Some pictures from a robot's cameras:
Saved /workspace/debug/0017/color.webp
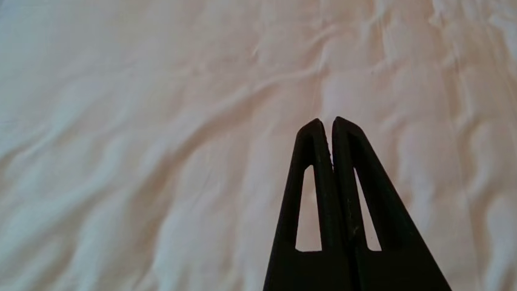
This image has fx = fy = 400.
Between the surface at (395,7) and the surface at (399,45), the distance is 2 in.
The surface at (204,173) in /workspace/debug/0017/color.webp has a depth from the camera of 12 in.
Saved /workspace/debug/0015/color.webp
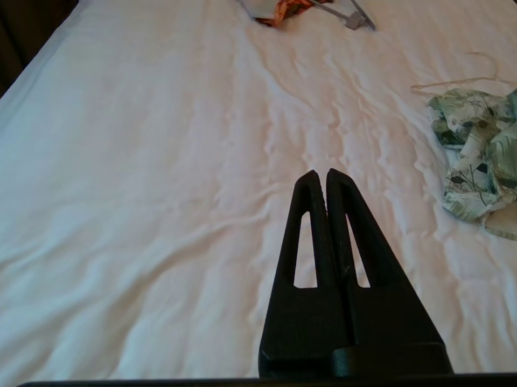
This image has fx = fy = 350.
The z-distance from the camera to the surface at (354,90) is 26 in.
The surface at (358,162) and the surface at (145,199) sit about 12 in from each other.
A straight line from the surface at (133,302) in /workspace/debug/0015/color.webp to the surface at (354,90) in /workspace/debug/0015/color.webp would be 21 in long.
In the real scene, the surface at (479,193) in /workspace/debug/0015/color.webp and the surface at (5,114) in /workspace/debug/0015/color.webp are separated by 26 in, point to point.
